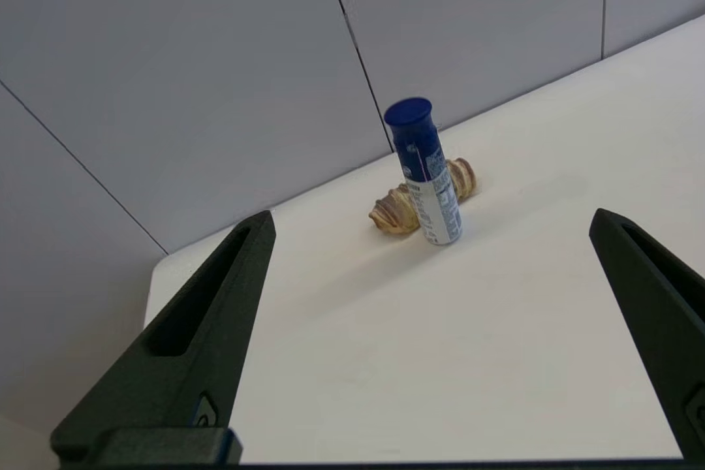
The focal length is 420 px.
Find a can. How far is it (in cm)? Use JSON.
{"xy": [407, 118], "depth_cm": 40.3}
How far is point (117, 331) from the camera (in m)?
0.702
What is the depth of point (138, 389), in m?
0.065
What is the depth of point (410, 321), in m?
0.450
